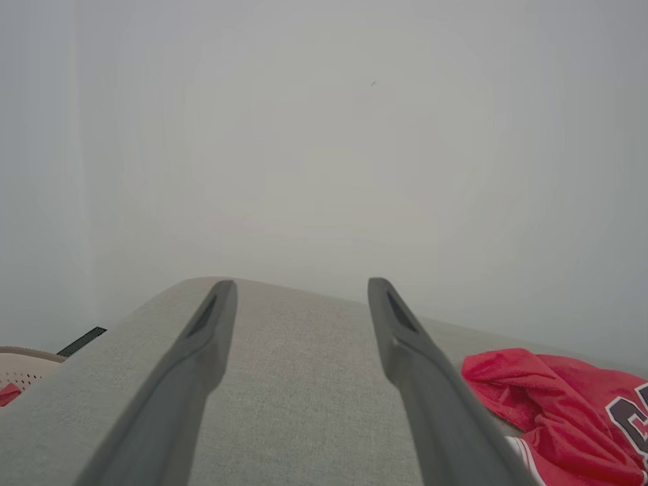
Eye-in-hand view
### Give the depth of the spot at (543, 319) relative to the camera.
0.653m

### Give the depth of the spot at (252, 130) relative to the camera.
0.574m

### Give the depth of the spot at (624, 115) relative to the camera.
0.502m

